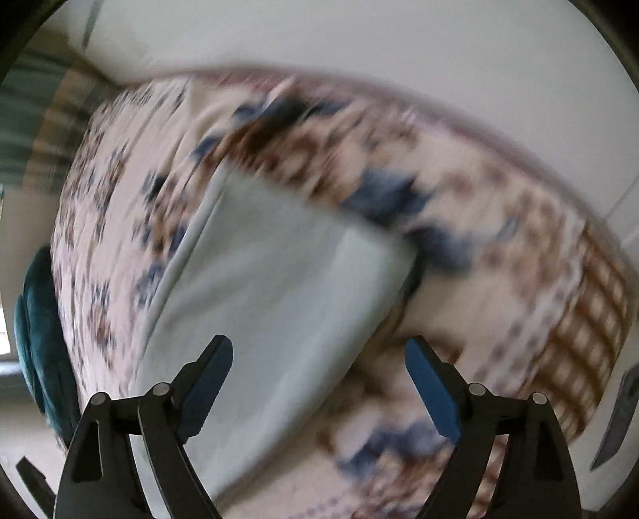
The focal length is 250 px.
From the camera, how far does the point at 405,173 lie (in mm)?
148

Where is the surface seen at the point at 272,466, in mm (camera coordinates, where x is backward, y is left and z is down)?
(-177, 42, 185)

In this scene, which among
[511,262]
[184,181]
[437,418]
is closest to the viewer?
[437,418]

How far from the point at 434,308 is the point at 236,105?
26.2 centimetres

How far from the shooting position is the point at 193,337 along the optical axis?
189 mm

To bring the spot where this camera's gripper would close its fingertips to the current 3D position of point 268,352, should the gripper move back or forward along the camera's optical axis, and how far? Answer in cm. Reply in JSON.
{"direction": "forward", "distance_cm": 3.0}

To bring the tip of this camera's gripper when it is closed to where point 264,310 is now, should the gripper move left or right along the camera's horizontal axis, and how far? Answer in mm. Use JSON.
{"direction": "left", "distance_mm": 36}

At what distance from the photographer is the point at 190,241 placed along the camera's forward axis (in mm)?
189

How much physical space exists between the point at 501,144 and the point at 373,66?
129 millimetres

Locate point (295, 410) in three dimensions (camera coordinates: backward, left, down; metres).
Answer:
(-0.147, 0.014, 0.094)

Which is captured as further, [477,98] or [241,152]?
[241,152]

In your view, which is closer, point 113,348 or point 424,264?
point 424,264

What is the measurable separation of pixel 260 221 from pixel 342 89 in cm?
13.4

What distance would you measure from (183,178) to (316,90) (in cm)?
16.4

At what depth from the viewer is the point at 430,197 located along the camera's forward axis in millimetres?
143

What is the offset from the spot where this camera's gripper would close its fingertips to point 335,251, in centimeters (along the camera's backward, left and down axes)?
(-1.6, -1.0, -4.8)

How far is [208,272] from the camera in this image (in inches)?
7.14

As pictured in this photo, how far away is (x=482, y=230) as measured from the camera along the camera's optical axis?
4.97 inches

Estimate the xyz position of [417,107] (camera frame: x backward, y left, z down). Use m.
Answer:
(-0.142, -0.075, -0.121)

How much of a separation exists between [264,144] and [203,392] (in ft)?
0.627

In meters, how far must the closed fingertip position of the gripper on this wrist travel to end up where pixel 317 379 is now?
0.034

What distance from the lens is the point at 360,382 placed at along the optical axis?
0.157m

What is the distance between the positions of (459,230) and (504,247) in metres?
0.032

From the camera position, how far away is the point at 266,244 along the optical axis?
6.49 inches

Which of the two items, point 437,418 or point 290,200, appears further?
point 290,200

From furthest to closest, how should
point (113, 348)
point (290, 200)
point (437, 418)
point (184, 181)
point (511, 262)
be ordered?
point (113, 348)
point (184, 181)
point (290, 200)
point (511, 262)
point (437, 418)

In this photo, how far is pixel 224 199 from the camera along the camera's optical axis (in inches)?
7.05
